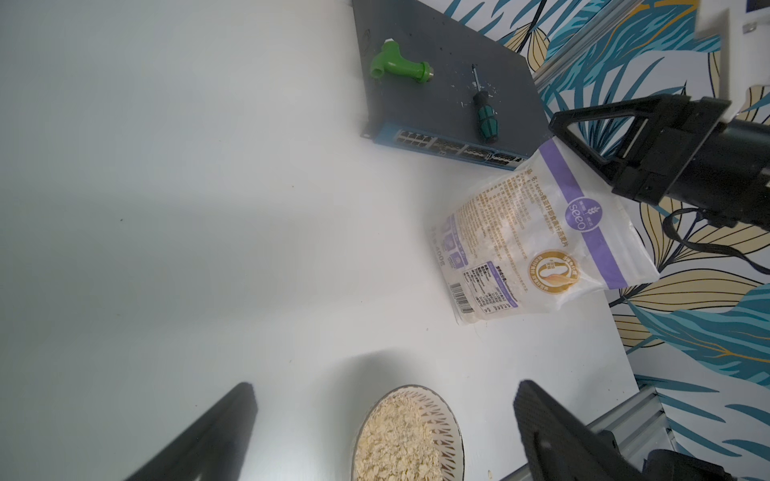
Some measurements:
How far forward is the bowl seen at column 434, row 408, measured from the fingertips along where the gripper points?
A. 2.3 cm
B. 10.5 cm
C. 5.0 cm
B
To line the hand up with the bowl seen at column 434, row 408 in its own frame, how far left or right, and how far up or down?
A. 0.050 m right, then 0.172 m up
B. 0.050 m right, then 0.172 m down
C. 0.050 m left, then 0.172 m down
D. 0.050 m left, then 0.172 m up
B
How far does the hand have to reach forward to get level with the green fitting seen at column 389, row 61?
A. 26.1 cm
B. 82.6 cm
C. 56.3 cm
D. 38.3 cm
D
